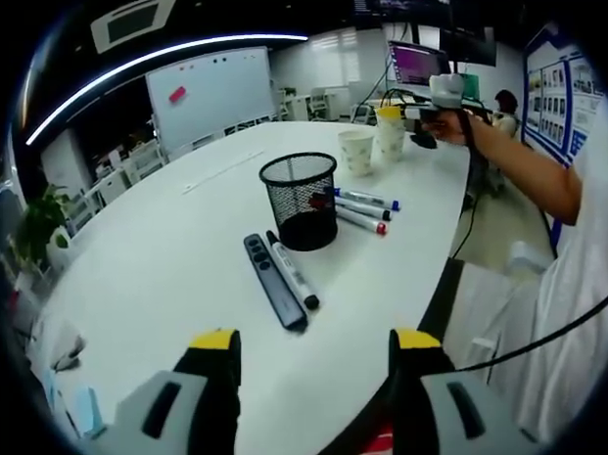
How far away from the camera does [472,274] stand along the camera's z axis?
29.6 centimetres

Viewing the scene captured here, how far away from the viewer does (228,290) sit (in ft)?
0.748

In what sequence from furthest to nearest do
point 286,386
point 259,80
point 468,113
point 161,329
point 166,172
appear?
point 259,80
point 166,172
point 468,113
point 161,329
point 286,386

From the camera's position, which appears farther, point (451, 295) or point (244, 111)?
point (244, 111)

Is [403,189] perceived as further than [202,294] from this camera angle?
Yes

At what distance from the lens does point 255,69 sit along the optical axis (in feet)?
3.799

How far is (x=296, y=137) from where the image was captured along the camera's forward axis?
28.91 inches

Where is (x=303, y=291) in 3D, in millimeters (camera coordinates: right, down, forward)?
(-1, 63, 197)

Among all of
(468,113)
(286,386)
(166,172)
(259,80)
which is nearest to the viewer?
(286,386)

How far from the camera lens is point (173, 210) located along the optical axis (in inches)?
17.04

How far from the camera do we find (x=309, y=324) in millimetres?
182

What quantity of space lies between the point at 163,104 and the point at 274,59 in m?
5.656

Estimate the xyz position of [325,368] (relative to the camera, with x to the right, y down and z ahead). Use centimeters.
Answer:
(1.7, 11.9, 14.5)

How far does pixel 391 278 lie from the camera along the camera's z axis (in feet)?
0.674

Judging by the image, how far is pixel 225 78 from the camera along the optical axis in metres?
1.063

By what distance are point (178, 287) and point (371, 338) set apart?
0.250 metres

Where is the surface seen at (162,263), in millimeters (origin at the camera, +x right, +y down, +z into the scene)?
(-241, 59, 285)

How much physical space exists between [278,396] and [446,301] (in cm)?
31.4

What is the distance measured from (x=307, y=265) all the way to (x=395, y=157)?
0.357 meters

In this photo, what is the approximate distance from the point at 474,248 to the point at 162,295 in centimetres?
161.6

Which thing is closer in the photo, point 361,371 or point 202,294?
point 361,371

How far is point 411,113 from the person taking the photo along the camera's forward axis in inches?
12.71

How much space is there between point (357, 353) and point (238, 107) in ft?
5.064
